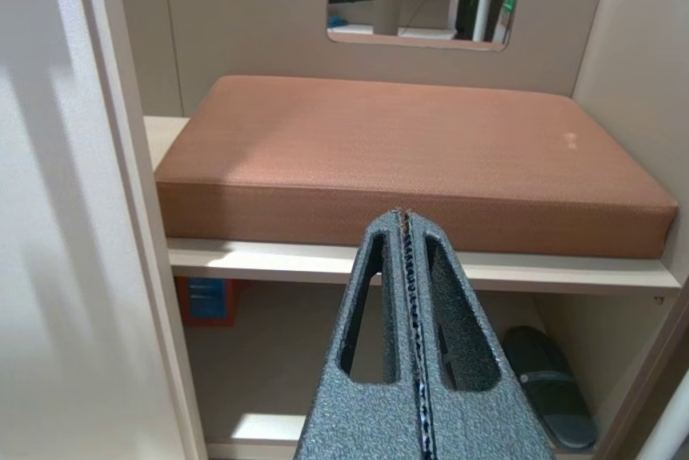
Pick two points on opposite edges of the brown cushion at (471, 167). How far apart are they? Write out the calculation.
True span ≈ 67.2 cm
Edge pixels: (166, 154), (650, 176)
Span in the image = sqrt((650 - 166)^2 + (176 - 154)^2) = 484 px
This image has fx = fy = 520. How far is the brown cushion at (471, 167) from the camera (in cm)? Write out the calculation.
Distance = focal length * true span / span in the image = 520 * 67.2 / 484 = 72.2 cm
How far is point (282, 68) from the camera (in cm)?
100.0
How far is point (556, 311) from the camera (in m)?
1.04
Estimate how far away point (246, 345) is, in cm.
103.0
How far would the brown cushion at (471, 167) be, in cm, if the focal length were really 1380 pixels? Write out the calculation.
Distance = focal length * true span / span in the image = 1380 * 67.2 / 484 = 191.6 cm
